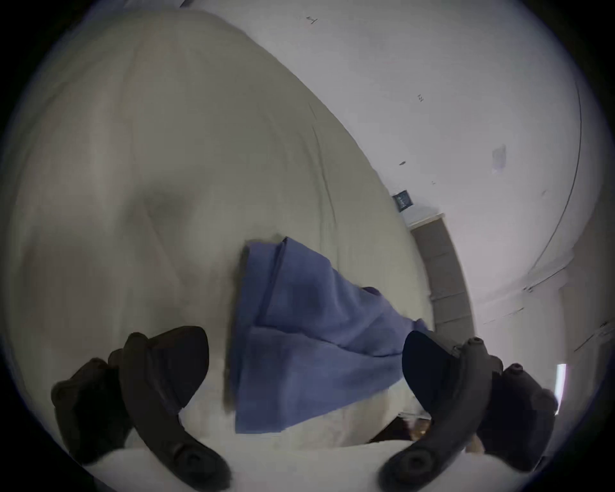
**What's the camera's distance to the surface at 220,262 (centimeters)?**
about 11.8 centimetres

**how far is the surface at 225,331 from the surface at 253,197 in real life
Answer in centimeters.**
about 11.5 centimetres

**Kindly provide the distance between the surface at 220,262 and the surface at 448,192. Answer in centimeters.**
about 155.4 centimetres

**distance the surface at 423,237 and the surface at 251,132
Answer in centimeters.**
about 141.5 centimetres

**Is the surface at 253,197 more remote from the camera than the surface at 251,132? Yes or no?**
no

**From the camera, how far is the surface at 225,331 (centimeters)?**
about 10.4 centimetres

